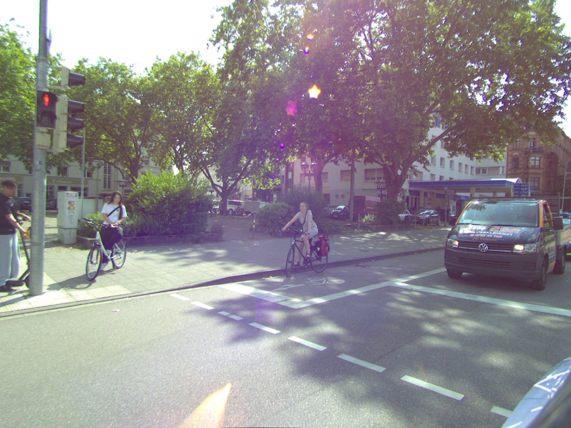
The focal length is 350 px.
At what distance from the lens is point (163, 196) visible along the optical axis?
11743 millimetres

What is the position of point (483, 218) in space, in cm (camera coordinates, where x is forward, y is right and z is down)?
(966, 515, 10)

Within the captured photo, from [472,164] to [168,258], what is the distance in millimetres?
69349

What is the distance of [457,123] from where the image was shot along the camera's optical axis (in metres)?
26.1

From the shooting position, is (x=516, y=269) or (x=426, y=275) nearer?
(x=516, y=269)

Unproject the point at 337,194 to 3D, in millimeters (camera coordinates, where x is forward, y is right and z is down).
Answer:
(52976, 7641, -2824)

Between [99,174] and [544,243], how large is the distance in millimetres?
63450

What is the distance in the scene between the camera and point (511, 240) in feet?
25.0

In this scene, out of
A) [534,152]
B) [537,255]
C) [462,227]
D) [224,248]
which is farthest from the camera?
[534,152]

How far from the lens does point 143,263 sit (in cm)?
838

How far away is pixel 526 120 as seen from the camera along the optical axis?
2476cm

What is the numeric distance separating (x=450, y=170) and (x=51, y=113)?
62.1 m

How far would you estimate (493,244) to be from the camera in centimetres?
775

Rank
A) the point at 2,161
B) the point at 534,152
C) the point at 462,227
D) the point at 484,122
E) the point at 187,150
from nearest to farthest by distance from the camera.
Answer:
the point at 462,227
the point at 484,122
the point at 187,150
the point at 2,161
the point at 534,152

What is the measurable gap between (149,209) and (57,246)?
289cm

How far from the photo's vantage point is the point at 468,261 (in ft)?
26.1

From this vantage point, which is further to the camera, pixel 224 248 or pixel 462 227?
pixel 224 248

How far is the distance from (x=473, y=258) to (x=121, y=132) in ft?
119

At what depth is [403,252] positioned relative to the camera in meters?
13.2

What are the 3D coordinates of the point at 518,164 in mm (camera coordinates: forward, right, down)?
(66330, 41508, -8454)

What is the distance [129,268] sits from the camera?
25.4 ft

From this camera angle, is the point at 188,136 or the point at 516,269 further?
the point at 188,136

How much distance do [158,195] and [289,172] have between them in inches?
2018
